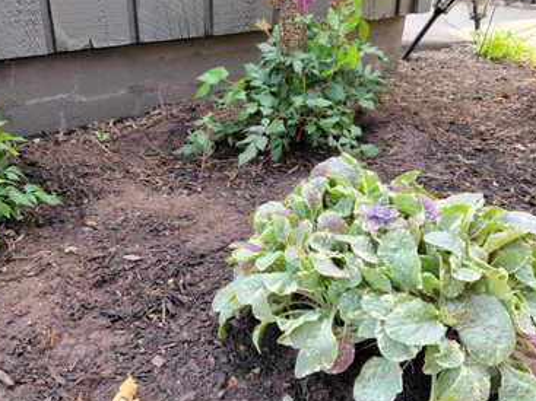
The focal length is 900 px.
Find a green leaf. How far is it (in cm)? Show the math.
Position in the image: (487, 330)
Opposite edges: (476, 293), (495, 365)
Size in pixels = √((495 - 476)² + (365 - 293)²) = 74 px
Actual size ≈ 8.1 cm
Distance = focal length × actual size / size in pixels = 900 × 8.1 / 74 = 98.5 cm
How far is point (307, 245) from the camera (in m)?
1.089
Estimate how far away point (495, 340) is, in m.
0.981
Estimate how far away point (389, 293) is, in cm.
102.3
